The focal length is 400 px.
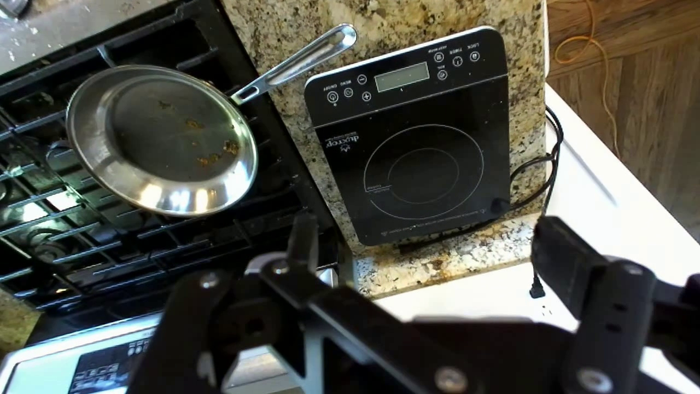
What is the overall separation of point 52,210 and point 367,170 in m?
0.597

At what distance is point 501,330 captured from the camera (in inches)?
3.71

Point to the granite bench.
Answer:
(415, 13)

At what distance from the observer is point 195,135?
0.636 m

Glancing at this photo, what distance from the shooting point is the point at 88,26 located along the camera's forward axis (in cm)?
54.1

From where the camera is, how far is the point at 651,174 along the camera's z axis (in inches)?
81.69

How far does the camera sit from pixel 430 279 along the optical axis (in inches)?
32.35

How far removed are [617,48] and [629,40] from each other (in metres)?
0.049

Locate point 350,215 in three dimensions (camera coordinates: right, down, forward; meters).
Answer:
(-0.003, 0.032, 0.733)

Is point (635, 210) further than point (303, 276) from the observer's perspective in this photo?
Yes

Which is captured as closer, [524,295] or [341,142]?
[341,142]

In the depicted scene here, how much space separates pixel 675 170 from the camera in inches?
81.19

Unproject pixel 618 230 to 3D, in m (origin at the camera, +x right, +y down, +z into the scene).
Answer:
(0.518, 0.064, 0.781)

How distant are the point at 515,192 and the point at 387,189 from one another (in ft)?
0.953

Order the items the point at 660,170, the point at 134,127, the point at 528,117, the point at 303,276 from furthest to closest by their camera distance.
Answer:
the point at 660,170, the point at 528,117, the point at 134,127, the point at 303,276

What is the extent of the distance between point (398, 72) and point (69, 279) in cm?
82.8

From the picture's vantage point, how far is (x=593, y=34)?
5.202 feet

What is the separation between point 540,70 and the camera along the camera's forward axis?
2.107ft
